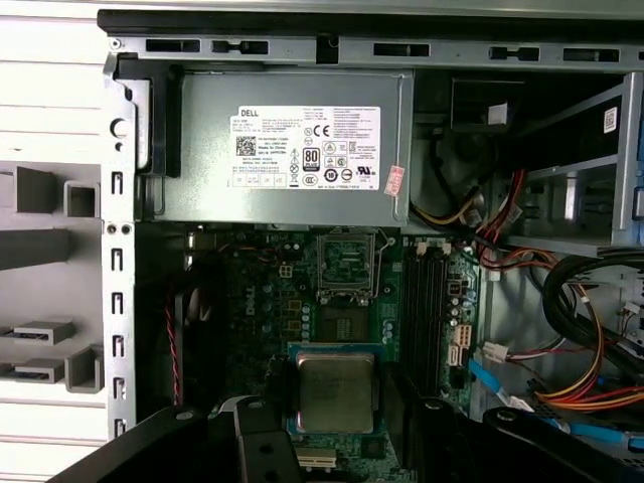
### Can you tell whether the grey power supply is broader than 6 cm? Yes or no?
yes

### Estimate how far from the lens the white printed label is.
about 20.7 cm

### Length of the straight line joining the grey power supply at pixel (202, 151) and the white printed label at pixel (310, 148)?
about 5.6 cm

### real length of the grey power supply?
about 12.0 cm

